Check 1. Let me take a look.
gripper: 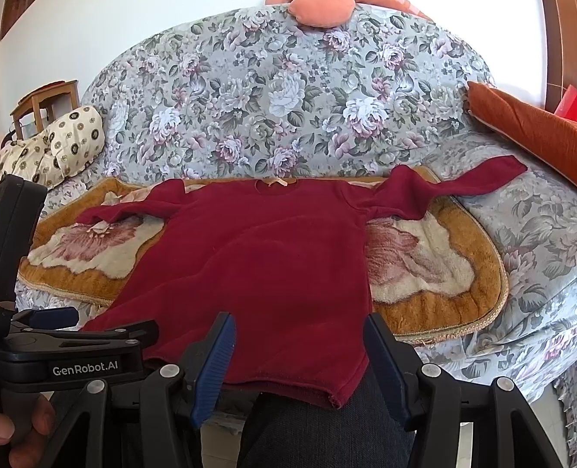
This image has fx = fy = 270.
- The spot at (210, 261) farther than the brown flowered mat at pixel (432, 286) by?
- 4.7cm.
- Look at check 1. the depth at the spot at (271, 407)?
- 18.4cm.
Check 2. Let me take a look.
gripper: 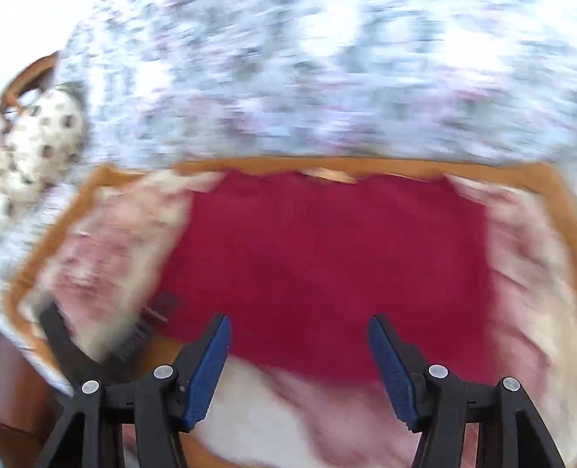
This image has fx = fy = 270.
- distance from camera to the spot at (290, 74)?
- 37.2cm.
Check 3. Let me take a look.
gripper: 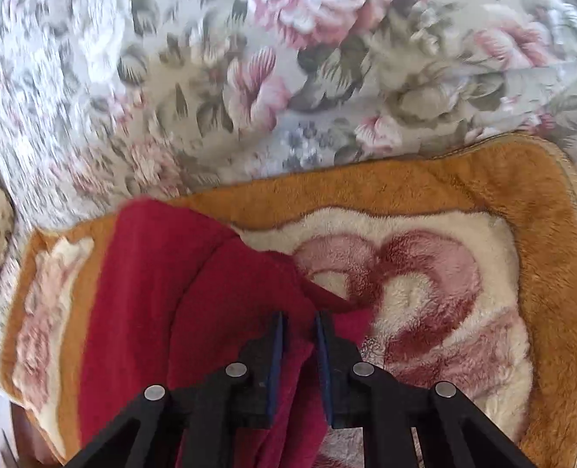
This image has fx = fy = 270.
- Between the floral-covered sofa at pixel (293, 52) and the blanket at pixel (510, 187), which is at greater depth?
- The floral-covered sofa.
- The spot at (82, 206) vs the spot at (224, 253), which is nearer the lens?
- The spot at (224, 253).
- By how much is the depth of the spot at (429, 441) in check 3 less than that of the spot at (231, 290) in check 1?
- 27.1cm.
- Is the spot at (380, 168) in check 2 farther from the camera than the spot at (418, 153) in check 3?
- Yes.
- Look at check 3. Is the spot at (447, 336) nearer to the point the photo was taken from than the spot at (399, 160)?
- Yes.
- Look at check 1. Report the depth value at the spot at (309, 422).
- 15.8cm.
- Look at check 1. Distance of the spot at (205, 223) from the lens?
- 46.8cm.
